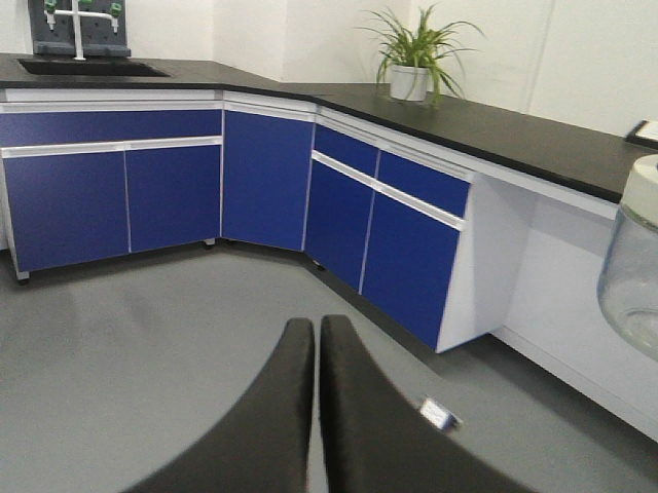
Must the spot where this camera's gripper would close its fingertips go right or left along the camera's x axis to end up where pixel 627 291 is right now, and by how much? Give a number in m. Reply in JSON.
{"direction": "right", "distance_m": 0.201}

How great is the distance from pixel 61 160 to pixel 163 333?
0.69m

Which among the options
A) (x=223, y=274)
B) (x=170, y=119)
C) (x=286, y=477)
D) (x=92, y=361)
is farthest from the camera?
(x=223, y=274)

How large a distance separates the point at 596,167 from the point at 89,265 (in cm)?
182.5

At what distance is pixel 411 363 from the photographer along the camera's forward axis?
5.442ft

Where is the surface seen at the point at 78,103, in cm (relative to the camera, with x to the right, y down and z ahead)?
(-79.7, -40.6, 169.9)

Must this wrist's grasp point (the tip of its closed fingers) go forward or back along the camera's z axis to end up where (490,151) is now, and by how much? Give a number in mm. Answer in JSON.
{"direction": "forward", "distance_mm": 1202}

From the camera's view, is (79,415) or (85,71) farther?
(85,71)

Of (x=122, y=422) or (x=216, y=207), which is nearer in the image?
(x=122, y=422)

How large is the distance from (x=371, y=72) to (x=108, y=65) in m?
1.16

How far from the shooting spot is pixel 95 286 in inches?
75.27

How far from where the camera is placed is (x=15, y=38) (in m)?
2.09

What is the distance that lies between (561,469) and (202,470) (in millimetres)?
1508

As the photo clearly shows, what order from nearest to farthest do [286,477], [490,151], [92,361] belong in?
[286,477] < [490,151] < [92,361]

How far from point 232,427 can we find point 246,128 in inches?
78.87

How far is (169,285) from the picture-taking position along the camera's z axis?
192.8cm

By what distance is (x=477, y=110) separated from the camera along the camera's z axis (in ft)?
6.37

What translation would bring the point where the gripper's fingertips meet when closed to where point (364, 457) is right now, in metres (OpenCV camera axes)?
(0.006, 0.000, -0.055)

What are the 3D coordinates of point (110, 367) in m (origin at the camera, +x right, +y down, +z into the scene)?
(-0.615, 0.425, 1.511)

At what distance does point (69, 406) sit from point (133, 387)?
0.537 feet

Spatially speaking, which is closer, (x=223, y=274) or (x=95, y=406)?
(x=95, y=406)

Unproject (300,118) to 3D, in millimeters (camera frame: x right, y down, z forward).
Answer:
(-65, -411, 1956)

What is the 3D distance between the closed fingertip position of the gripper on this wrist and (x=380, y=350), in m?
1.63

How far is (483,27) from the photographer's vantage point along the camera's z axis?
2088 mm

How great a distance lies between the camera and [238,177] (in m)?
2.07

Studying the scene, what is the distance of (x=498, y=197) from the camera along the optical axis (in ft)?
4.82

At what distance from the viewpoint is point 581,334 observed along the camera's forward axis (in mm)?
1536
